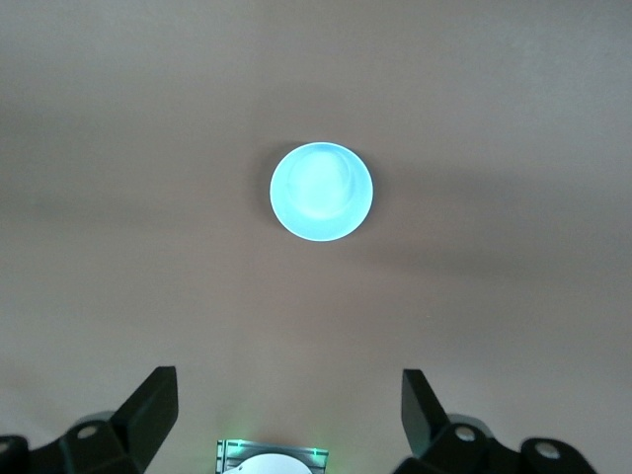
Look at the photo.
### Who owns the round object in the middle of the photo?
The photo can't show who owns it.

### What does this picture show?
A round, light blue object that looks like a bowl sits on a plain greyish surface, with black gripper fingers and part of a greenish-edged item with a white rounded shape at the bottom edge.

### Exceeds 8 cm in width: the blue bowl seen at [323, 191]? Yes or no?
Yes.

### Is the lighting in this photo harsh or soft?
The lighting is mostly soft, with faint, blurry shadows on the surface.

